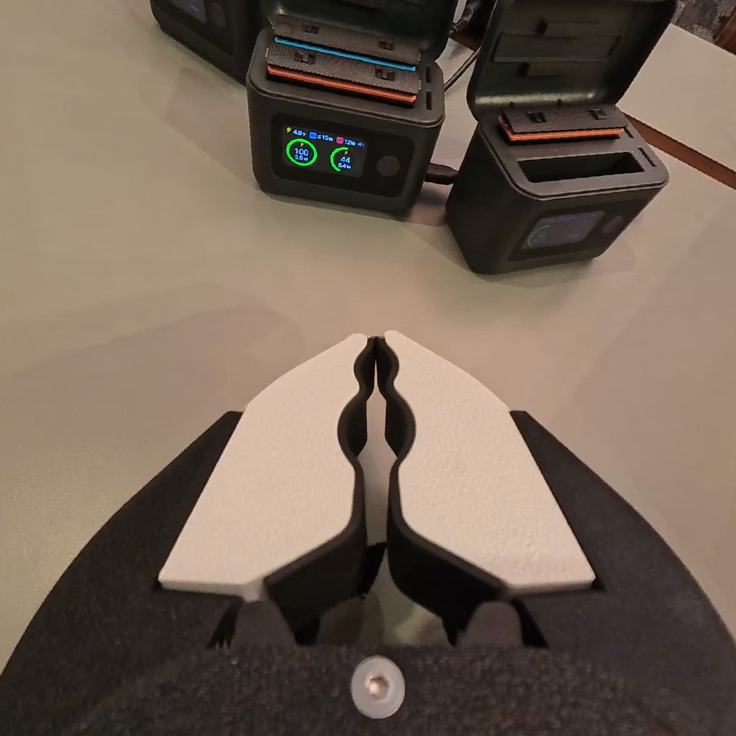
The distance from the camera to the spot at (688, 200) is 26 centimeters.
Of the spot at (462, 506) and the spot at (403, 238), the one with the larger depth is the spot at (403, 238).
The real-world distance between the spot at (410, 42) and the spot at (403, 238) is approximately 8 centimeters.
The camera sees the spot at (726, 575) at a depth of 16 centimeters.
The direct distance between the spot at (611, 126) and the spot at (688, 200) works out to 12 centimeters.
